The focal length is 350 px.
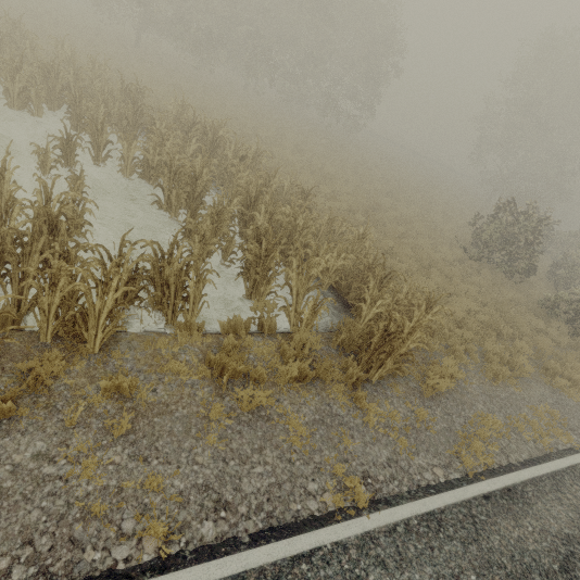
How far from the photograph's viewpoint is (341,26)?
2949 centimetres

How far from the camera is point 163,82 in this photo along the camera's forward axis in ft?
67.1

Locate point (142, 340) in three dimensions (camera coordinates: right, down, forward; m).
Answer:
(-2.47, 0.83, 5.89)

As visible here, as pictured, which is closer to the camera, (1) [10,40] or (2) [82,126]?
(2) [82,126]

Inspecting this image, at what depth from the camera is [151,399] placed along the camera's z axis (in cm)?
504

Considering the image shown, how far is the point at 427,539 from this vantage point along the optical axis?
197 inches

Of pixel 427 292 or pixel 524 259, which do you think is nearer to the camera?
pixel 427 292

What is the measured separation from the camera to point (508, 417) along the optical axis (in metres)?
8.32

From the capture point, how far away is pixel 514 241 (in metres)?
17.2

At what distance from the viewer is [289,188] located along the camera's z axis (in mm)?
12807

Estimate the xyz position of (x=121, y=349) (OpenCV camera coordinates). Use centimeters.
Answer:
(-265, 91, 551)

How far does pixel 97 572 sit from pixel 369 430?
432 centimetres

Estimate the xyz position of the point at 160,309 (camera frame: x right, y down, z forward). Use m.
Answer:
(-2.52, 0.35, 6.76)

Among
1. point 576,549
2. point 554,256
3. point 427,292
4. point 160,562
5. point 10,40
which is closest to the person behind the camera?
point 160,562

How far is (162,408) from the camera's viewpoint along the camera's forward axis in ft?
16.5

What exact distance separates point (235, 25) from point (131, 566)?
3187 centimetres

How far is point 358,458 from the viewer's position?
5775 millimetres

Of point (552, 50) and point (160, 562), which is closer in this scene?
point (160, 562)

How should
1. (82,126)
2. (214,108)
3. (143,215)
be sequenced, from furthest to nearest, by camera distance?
(214,108) > (82,126) > (143,215)

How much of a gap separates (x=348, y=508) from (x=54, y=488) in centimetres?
362
